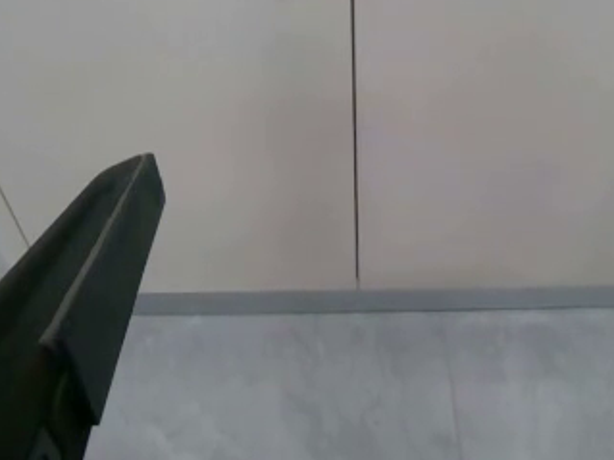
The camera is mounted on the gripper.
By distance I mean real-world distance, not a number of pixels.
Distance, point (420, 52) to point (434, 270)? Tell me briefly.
Estimated: 326 mm.
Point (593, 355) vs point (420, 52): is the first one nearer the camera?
no
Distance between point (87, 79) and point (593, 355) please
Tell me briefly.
Roughly 754 mm in a straight line.
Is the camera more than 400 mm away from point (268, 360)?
yes
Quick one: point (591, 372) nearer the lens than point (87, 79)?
no
